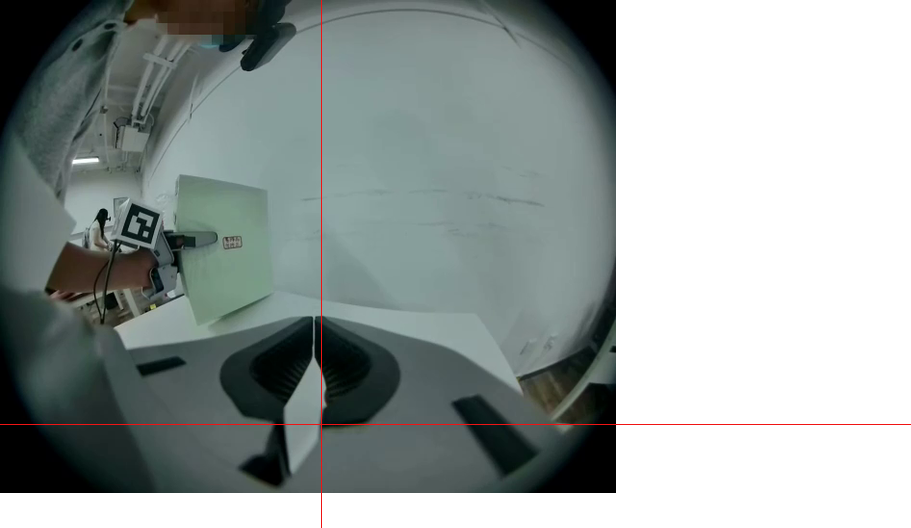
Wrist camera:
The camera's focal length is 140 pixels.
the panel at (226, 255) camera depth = 321 mm
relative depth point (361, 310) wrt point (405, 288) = -90 mm
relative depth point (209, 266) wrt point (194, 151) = -554 mm
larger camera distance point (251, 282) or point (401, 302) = point (401, 302)
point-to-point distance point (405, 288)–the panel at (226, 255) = 568 mm
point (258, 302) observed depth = 420 mm
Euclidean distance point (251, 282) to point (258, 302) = 83 mm
